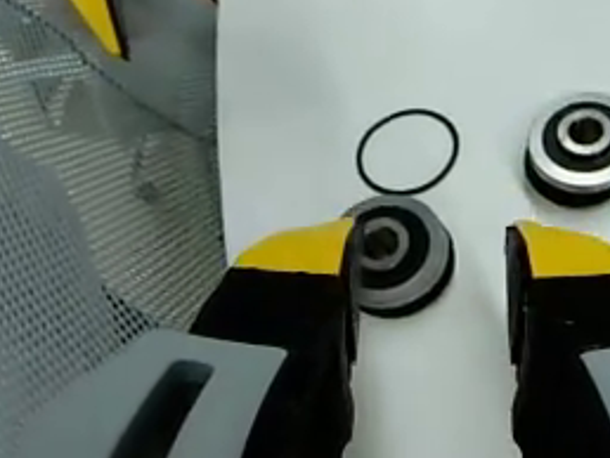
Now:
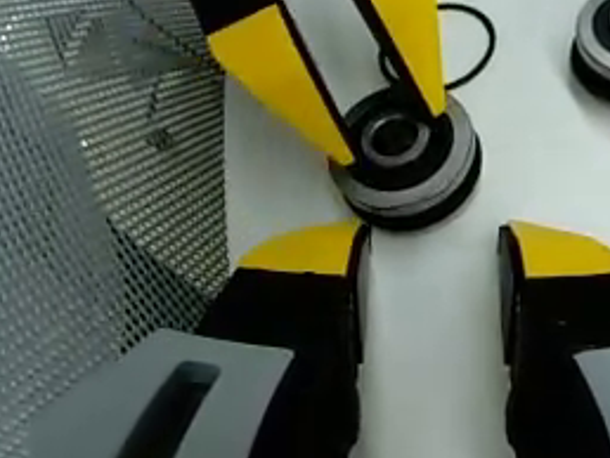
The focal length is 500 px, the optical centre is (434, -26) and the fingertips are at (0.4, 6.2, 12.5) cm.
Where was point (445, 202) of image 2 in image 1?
[423, 294]
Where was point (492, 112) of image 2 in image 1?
[459, 212]
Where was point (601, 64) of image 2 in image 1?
[550, 177]
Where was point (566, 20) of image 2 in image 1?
[522, 123]
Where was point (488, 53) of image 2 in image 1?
[452, 156]
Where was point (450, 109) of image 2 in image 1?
[421, 213]
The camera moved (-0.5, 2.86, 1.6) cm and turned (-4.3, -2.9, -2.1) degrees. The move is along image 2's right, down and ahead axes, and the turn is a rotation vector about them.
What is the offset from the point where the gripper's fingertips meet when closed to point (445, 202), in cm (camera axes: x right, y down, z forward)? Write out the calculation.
In image 1: (423, 294)
Lens distortion: too large to triangulate
Depth by eye ≈ 12.0 cm
Right of the camera ≈ 0.3 cm
Down from the camera ≈ 5.9 cm
From the fingertips = (right, down, depth) - fingertips = (0.3, 5.9, 12.0) - (0.4, 6.2, 12.5) = (-0.1, -0.3, -0.5) cm
Between the fingers? yes
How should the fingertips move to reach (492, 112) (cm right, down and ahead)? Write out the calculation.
In image 1: (459, 212)
Lens distortion: too large to triangulate
Depth by eye ≈ 15.2 cm
Right of the camera = (x - centre x) · depth / focal length = (492 - 434) · 15.2 / 500 = 1.8 cm
Down from the camera = (y - centre y) · depth / focal length = (112 - (-26)) · 15.2 / 500 = 4.2 cm
From the fingertips = (right, down, depth) - fingertips = (1.8, 4.2, 15.2) - (0.4, 6.2, 12.5) = (1.4, -2.0, 2.7) cm
Between the fingers? no
